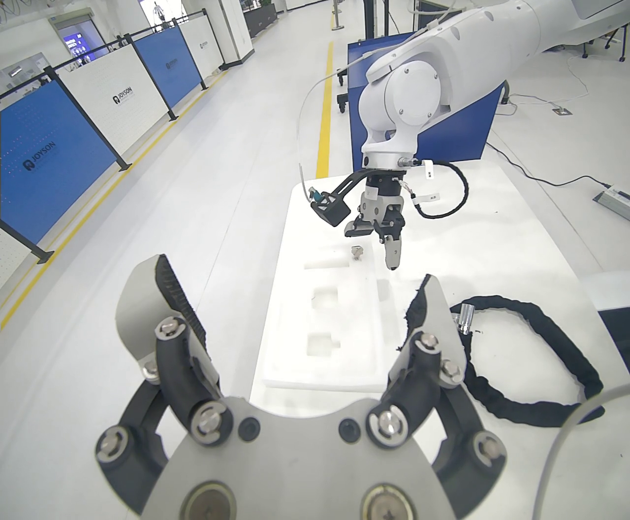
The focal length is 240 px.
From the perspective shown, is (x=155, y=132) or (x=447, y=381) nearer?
(x=447, y=381)

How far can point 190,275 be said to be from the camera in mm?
1483

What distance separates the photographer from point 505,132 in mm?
1687

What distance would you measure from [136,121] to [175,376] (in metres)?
4.20

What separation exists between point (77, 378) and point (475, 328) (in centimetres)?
179.5

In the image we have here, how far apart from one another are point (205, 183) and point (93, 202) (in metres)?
1.48

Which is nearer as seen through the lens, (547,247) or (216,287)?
(547,247)

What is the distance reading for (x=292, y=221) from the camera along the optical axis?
66.8 cm

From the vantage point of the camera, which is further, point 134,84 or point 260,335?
point 134,84

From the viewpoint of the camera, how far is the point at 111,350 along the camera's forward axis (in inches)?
49.49

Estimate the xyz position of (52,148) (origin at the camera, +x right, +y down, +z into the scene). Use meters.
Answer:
(-2.465, -1.137, 2.115)

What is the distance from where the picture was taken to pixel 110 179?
9.092ft

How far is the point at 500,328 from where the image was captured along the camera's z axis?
380 mm

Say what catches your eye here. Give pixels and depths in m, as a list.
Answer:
- blue cabinet [443,128]: 0.674 m

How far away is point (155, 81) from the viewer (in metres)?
3.35

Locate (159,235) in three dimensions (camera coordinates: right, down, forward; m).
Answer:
(-1.107, -0.221, 1.809)

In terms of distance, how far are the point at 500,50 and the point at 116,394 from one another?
1694mm

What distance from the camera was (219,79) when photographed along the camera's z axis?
181.77 inches
